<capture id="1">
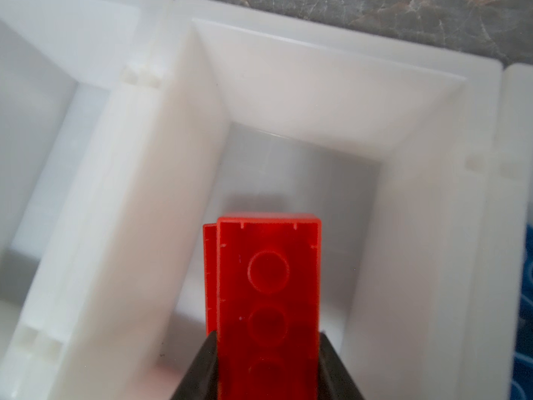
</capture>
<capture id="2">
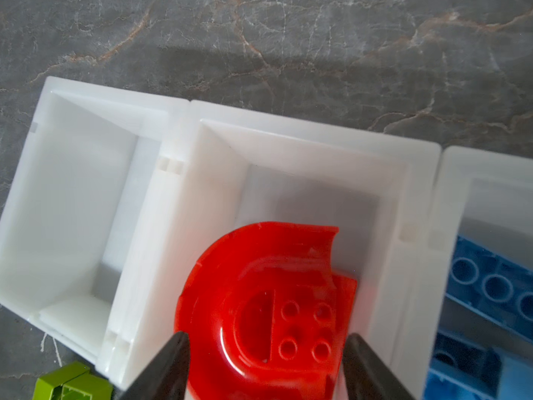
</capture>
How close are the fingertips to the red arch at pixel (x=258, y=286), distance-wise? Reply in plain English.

The gap between the jaw tips and the red arch at pixel (x=258, y=286) is about 0.035 m.

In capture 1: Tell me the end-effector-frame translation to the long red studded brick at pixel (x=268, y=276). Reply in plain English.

The move that takes the tool tip to the long red studded brick at pixel (x=268, y=276), in its own frame, is 0.001 m to the right, 0.036 m up and 0.006 m back.

